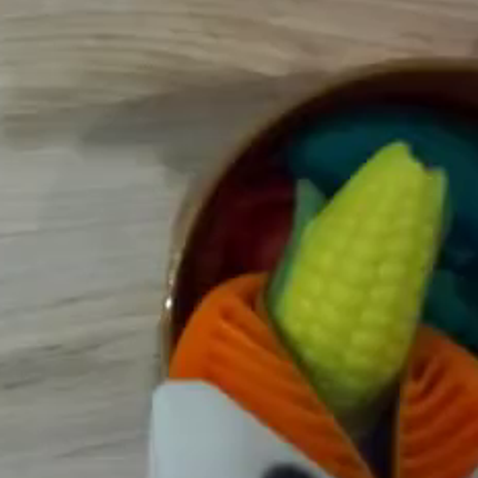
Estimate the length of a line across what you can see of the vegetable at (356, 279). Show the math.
True span ≈ 3.3 cm
Edge pixels: (284, 254), (422, 303)
Span in pixels = √((422 - 284)² + (303 - 254)²) = 146 px
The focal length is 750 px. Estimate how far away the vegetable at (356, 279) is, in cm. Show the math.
Depth = focal length × true span / span in pixels = 750 × 3.3 / 146 = 17.0 cm
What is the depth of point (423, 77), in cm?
21.5
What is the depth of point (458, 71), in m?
0.212
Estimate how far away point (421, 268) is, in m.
0.170
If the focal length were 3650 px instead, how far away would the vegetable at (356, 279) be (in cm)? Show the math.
Depth = focal length × true span / span in pixels = 3650 × 3.3 / 146 = 82.5 cm
